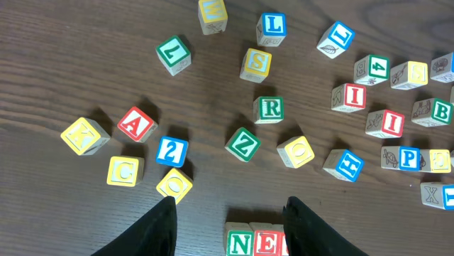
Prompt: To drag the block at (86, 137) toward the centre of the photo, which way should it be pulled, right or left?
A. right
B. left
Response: A

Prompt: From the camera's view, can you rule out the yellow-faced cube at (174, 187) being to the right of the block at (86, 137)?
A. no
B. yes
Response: A

